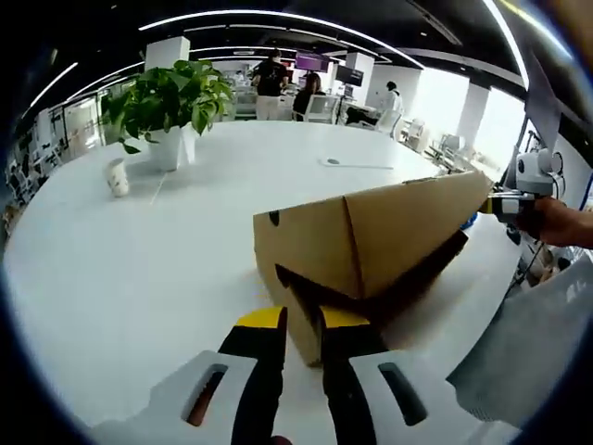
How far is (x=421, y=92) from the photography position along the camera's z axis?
150.72 inches

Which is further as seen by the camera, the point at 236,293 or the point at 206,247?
the point at 206,247

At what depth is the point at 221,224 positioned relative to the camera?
31.7cm

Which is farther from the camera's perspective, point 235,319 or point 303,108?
point 303,108

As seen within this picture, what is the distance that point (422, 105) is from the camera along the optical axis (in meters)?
3.918

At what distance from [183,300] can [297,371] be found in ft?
0.532

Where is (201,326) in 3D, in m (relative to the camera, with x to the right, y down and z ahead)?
(-0.119, 0.123, 0.182)

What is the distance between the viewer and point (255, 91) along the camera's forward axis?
2.401m

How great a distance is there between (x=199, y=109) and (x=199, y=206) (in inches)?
8.42

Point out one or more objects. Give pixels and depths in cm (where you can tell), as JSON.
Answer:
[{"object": "potted plant", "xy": [171, 102], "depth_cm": 30.4}, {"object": "white table", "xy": [139, 269], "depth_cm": 21.4}, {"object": "small white cup", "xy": [118, 176]}]

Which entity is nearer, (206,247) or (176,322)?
(176,322)

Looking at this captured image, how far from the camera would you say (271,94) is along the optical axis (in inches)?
94.09

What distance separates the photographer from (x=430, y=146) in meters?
3.758

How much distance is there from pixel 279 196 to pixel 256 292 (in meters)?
0.225

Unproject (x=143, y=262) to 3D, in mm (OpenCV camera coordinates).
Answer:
(-250, 65, 224)

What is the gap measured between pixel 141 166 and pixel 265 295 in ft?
1.928

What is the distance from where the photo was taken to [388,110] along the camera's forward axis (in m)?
2.739

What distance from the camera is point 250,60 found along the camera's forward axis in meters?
4.596
